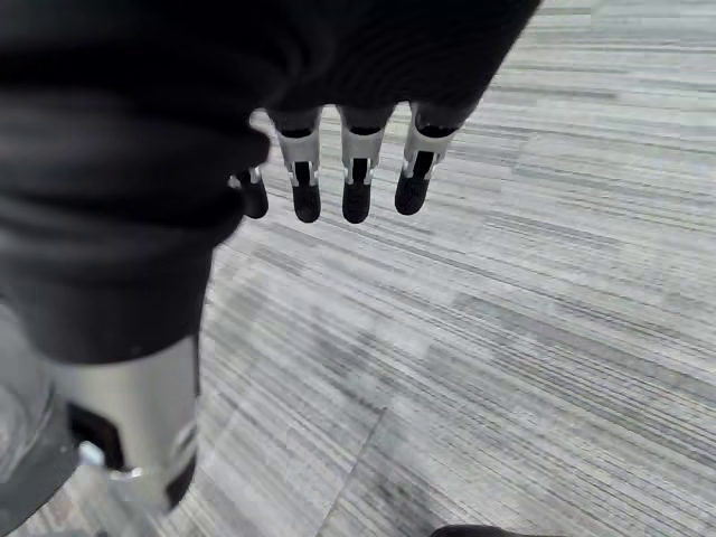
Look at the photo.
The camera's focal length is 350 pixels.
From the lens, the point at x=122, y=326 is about 0.07 metres away.
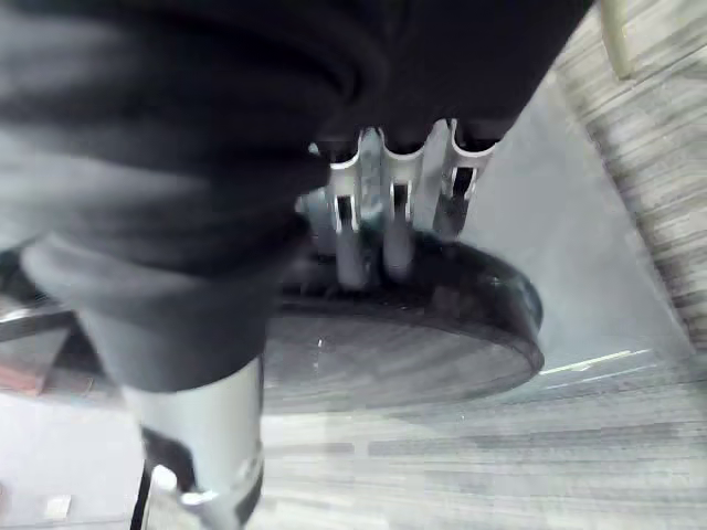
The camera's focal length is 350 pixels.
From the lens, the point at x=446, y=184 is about 0.13 metres away.
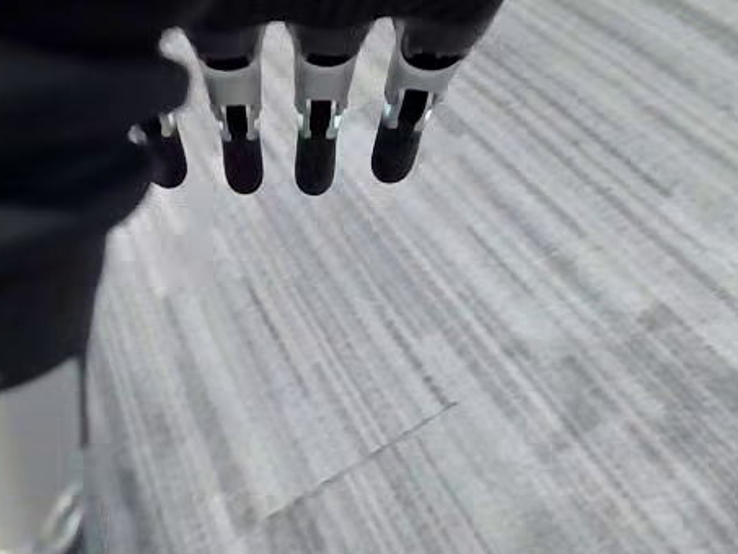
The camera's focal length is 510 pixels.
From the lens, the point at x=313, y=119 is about 0.17 metres away.
